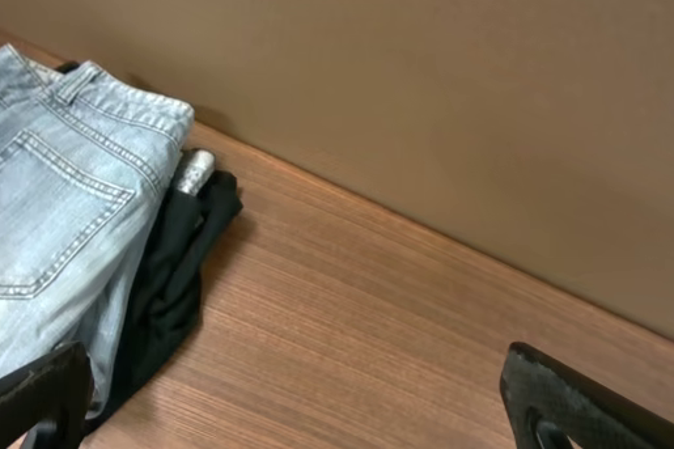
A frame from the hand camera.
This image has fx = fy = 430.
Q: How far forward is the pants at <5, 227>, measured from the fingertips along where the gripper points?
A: 22.9 cm.
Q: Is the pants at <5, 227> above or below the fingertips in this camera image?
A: Above.
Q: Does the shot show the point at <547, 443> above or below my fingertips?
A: Below.
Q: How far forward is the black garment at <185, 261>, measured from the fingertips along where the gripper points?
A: 24.3 cm.
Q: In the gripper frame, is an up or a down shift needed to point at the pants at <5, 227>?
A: Down.
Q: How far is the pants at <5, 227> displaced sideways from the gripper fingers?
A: 23.7 cm to the left.
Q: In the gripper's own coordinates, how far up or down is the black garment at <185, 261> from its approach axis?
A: 12.7 cm down.
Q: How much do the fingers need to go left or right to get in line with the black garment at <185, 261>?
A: 10.0 cm to the left.
